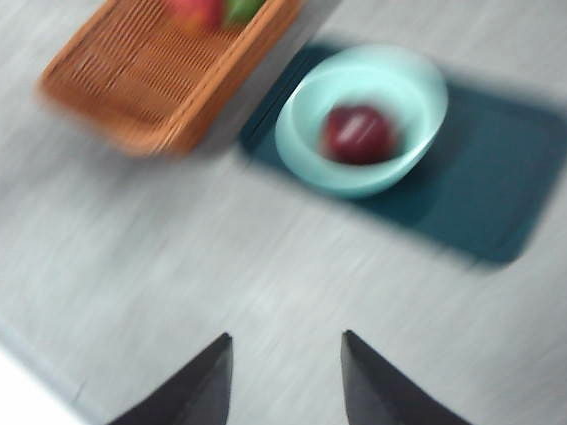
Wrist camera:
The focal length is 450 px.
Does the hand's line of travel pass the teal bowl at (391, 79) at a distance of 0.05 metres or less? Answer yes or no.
No.

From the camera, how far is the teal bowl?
0.37 metres.

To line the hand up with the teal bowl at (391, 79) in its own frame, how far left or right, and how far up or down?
Right 0.09 metres, up 0.06 metres.

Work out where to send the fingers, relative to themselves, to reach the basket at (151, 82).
Left 0.15 metres, up 0.05 metres, forward 0.42 metres.

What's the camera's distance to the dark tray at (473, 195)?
0.36 metres.

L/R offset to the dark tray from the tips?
Right 0.15 metres.

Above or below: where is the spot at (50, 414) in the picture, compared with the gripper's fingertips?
Below.

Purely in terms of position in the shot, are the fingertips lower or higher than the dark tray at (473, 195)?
Lower.

